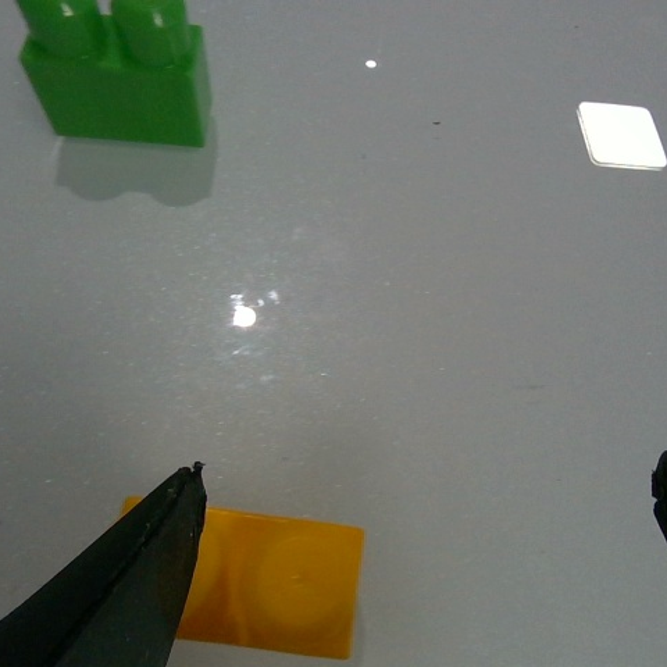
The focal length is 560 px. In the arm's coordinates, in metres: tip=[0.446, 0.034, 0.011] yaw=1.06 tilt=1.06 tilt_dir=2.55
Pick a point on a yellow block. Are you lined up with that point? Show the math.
Yellow block: at (274, 584)
Spot straight below the gripper: (342, 549)
Offset right in the image ≈ -0.023 m
Offset up in the image ≈ -0.018 m
Image right, in the arm's axes = (cos(yaw), sin(yaw)) = (cos(1.06), sin(1.06)) = (0.489, 0.872)
Image up, in the arm's axes = (-sin(yaw), cos(yaw)) = (-0.872, 0.489)
Move = offset right · image right + offset up · image up = -0.023 · (0.489, 0.872) + (-0.018) · (-0.872, 0.489) = (0.004, -0.029) m
Goal = tip + move = (0.446, 0.034) + (0.004, -0.029) = (0.450, 0.005) m
Length of the move = √(0.004² + (-0.029)²) = 0.029 m
Lined up (within 0.02 m)? 0.029 ≥ 0.02, so no
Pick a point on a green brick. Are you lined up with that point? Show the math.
Green brick: at (121, 77)
Spot straight below the gripper: (342, 549)
Offset right in the image ≈ -0.098 m
Offset up in the image ≈ 0.160 m
Image right, in the arm's axes = (cos(yaw), sin(yaw)) = (cos(1.06), sin(1.06)) = (0.489, 0.872)
Image up, in the arm's axes = (-sin(yaw), cos(yaw)) = (-0.872, 0.489)
Move = offset right · image right + offset up · image up = -0.098 · (0.489, 0.872) + 0.160 · (-0.872, 0.489) = (-0.187, -0.007) m
Goal = tip + move = (0.446, 0.034) + (-0.187, -0.007) = (0.259, 0.027) m
Length of the move = √((-0.187)² + (-0.007)²) = 0.187 m
Lined up (within 0.02 m)? 0.187 ≥ 0.02, so no
